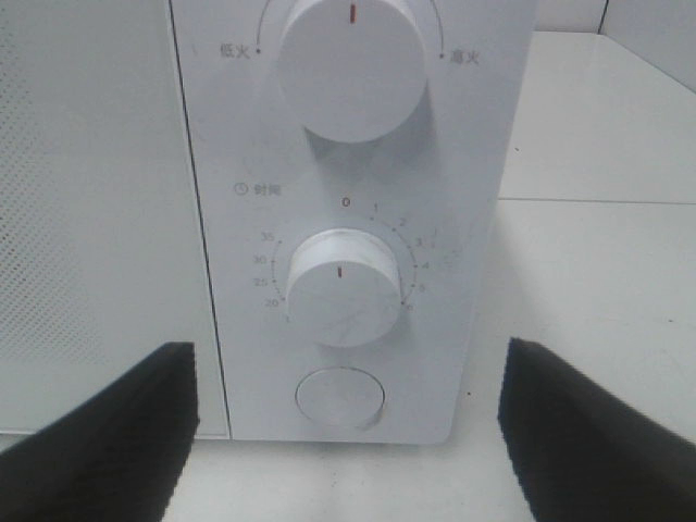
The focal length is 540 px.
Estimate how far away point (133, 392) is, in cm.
9.2
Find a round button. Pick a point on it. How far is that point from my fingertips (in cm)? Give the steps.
Where the fingertips would meet: pixel (348, 380), depth ≈ 12.0 cm
Round button: pixel (338, 396), depth ≈ 22.4 cm
Forward = object depth - fingertip depth = 22.4 - 12.0 = 10.4 cm
Right of the fingertips ≈ -0.4 cm
Down from the fingertips ≈ 3.4 cm
Straight-line distance = √(forward² + right² + down²) = √(10.4² + (-0.4)² + 3.4²) = 10.9 cm
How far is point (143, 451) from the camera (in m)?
0.091
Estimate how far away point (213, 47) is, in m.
0.150
